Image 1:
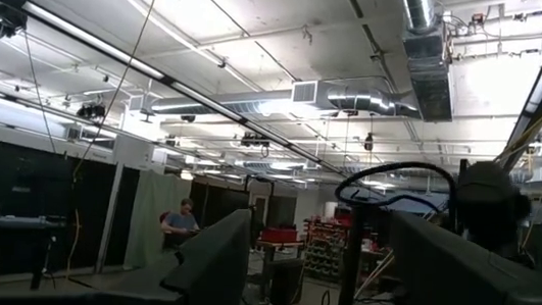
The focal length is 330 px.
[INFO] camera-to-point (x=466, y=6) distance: 2.30 metres.
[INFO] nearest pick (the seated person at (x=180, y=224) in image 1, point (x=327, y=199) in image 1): The seated person at (x=180, y=224) in image 1.
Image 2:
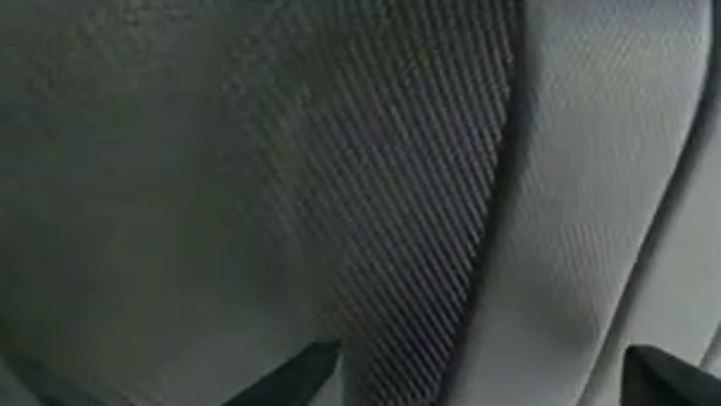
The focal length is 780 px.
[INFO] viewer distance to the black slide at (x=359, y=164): 0.10 metres.
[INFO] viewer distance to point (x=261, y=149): 0.10 metres.
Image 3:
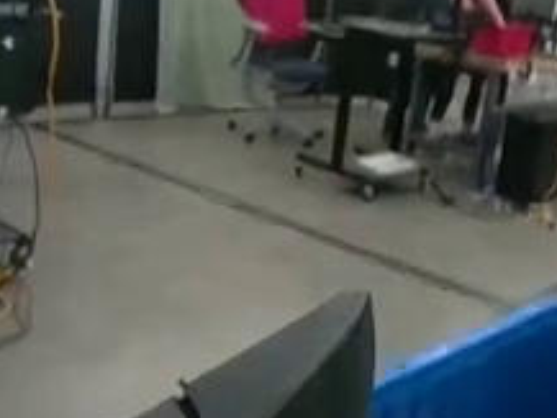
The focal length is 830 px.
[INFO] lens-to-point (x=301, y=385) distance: 0.08 metres.
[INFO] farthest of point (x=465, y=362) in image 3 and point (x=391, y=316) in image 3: Point (x=391, y=316) in image 3.
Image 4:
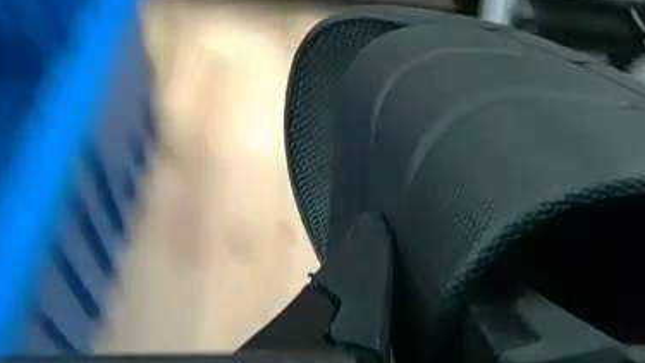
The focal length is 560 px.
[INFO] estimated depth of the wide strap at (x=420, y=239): 0.09 metres.
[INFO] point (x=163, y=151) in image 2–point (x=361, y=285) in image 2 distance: 0.03 metres.
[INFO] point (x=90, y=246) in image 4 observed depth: 0.32 metres.
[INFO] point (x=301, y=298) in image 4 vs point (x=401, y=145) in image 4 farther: Point (x=401, y=145) in image 4.
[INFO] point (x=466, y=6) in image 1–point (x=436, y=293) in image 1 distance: 2.82 metres.
